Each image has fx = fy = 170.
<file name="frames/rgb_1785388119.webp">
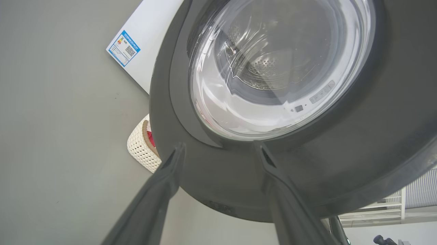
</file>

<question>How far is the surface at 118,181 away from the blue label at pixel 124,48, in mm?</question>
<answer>433 mm</answer>
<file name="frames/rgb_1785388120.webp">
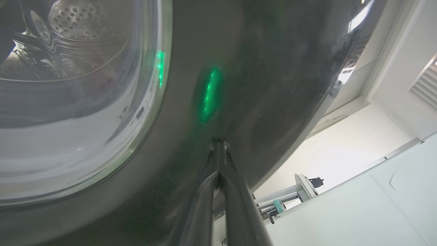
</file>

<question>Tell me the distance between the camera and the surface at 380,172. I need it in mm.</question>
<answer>1041 mm</answer>
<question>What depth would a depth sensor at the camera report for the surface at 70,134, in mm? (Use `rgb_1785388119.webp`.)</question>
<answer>439 mm</answer>
